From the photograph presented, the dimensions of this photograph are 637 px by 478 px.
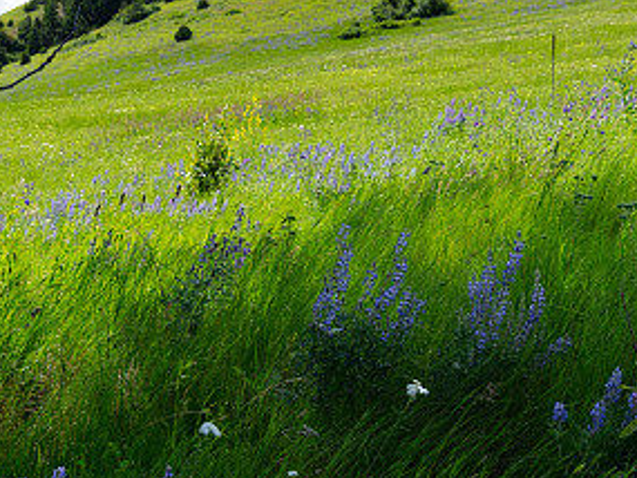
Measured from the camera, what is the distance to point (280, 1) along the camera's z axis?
7079 centimetres

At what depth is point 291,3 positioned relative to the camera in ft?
225

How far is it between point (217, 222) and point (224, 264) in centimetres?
180

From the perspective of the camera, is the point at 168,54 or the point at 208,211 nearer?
the point at 208,211

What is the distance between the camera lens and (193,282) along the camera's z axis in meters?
3.71

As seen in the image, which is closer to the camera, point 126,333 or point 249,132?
point 126,333

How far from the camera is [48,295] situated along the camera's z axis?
4059 millimetres

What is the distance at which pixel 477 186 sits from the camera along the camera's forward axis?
5597 millimetres

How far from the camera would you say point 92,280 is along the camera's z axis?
13.8ft

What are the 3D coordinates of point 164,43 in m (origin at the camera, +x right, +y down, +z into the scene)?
(-10.80, -13.48, 60.41)

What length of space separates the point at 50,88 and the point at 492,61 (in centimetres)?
2703

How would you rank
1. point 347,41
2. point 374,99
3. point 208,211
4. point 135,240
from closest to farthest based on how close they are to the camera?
point 135,240 < point 208,211 < point 374,99 < point 347,41

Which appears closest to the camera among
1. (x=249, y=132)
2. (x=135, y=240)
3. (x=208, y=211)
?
(x=135, y=240)

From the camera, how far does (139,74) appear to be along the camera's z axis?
4851cm

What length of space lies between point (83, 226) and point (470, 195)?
2455 mm

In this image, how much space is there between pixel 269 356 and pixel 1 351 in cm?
114

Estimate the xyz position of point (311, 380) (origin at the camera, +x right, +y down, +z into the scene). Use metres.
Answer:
(-0.03, 0.48, 2.93)

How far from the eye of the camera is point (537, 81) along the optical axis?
2418 cm

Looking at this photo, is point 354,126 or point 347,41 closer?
point 354,126

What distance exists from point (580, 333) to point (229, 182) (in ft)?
20.8

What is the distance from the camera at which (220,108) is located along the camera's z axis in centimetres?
2858

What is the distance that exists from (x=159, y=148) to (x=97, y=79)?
3031 centimetres

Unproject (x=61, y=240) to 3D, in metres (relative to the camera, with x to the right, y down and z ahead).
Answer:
(-1.63, 0.01, 5.40)
